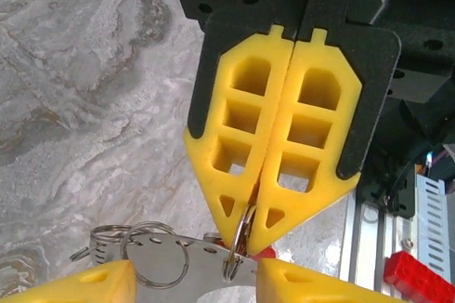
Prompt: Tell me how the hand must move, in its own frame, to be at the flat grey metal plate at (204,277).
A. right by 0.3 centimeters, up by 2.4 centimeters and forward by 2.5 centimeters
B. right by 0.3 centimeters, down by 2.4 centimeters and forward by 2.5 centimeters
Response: B

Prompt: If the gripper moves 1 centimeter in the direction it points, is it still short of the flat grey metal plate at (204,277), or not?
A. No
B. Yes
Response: B

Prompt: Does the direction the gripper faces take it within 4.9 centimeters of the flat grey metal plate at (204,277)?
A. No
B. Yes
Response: B

